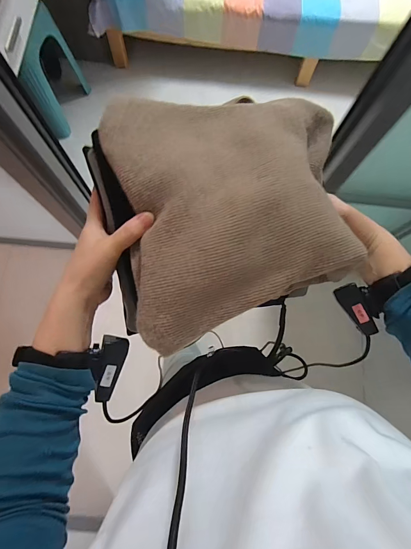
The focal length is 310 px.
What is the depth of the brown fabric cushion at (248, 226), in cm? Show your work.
Edges: (129, 250), (366, 252)
Actual size ≈ 24.3 cm
Size in pixels = √((366 - 129)² + (252 - 250)²) = 237 px
Depth = focal length × actual size / size in pixels = 310 × 24.3 / 237 = 31.8 cm
